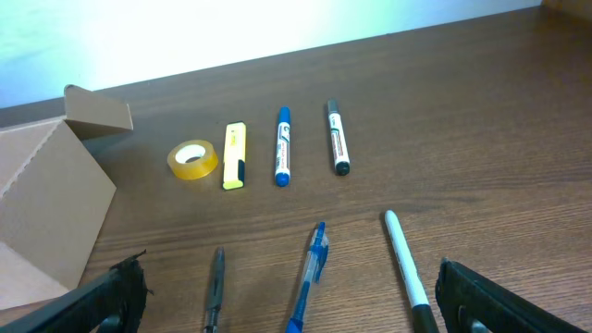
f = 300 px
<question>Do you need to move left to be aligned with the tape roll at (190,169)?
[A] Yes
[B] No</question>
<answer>A</answer>
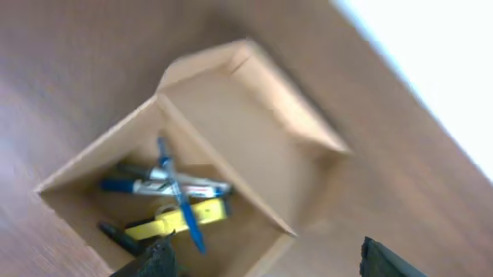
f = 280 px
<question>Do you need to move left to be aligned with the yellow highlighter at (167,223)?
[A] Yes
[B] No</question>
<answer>A</answer>
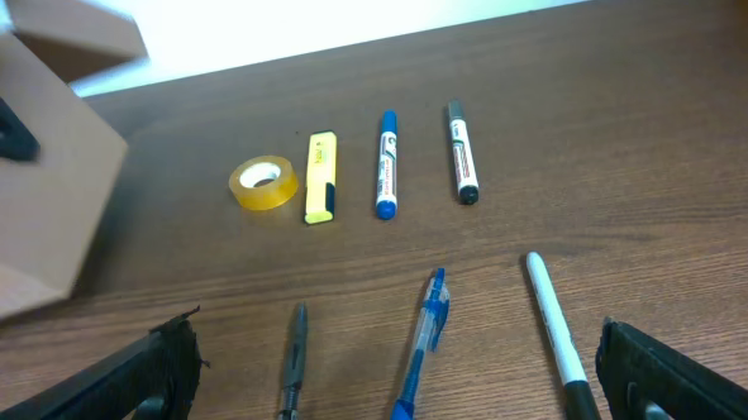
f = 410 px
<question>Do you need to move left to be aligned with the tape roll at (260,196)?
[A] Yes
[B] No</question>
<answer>A</answer>
